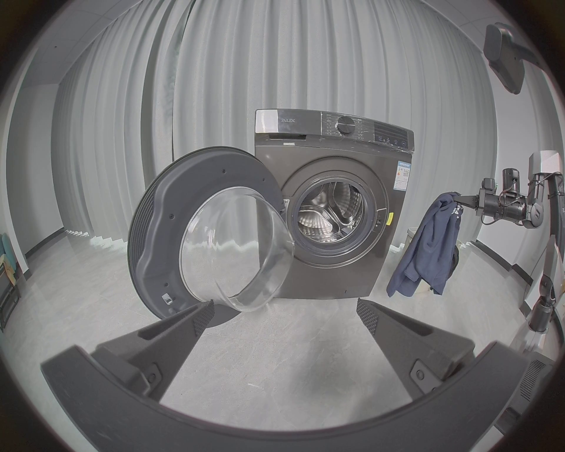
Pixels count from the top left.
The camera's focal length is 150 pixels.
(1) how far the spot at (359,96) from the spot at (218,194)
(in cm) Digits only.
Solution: 109.9
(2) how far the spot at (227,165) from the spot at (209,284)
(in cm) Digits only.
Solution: 22.9
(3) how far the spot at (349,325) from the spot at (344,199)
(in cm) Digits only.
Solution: 64.7
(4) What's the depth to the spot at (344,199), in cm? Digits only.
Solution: 81.0
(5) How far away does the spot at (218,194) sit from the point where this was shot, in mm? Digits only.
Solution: 279
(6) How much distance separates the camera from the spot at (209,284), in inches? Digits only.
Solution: 10.0
